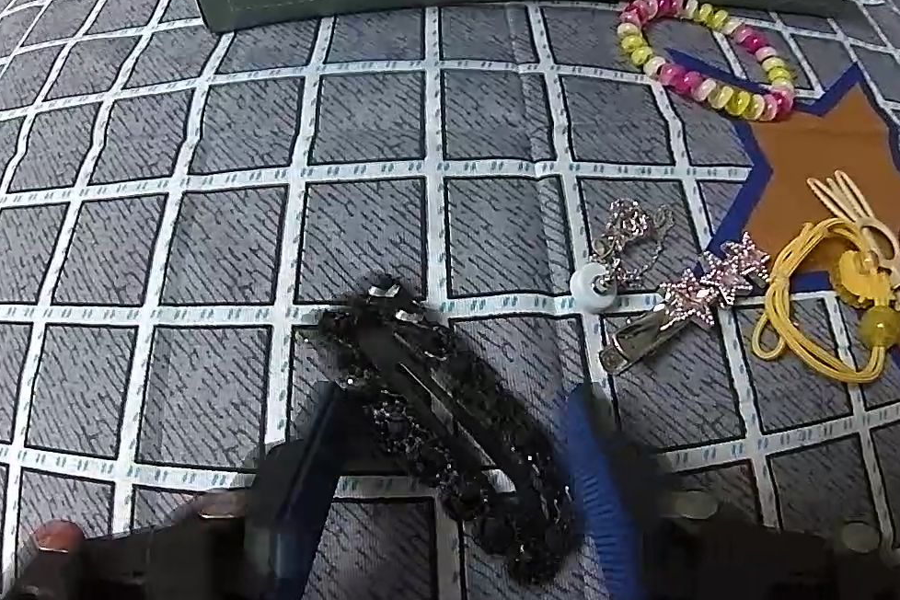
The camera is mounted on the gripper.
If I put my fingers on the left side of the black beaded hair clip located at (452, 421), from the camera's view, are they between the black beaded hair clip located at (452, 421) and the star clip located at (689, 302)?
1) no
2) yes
1
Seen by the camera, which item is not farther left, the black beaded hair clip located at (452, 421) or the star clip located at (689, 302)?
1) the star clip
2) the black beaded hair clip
1
